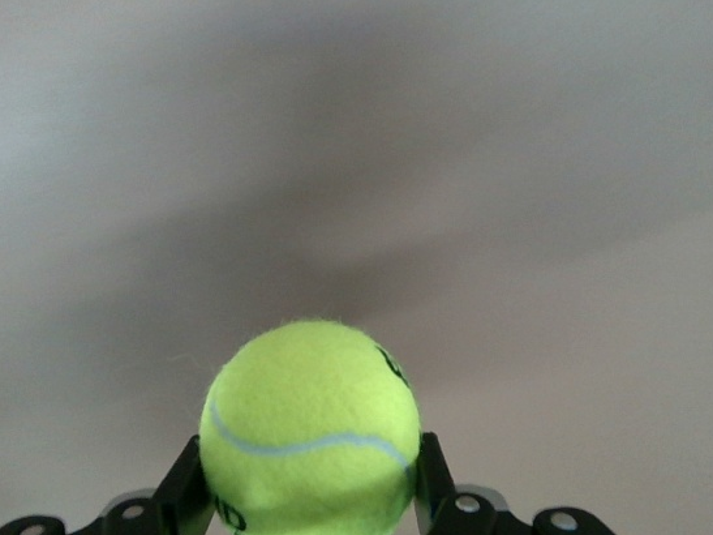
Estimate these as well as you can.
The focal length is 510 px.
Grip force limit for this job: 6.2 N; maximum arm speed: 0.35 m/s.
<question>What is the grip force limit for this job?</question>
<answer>6.2 N</answer>
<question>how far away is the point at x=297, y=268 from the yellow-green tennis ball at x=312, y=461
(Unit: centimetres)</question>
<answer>15.8</answer>
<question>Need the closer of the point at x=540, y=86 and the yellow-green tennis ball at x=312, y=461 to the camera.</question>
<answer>yellow-green tennis ball at x=312, y=461</answer>
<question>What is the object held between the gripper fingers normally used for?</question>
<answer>Playing tennis</answer>
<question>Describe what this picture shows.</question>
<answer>A black two-fingered gripper holds a yellow-green tennis ball in front of a plain greyish surface with soft shadows.</answer>
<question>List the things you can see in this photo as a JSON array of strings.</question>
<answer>["tennis ball", "black gripper fingers", "plain grey surface"]</answer>
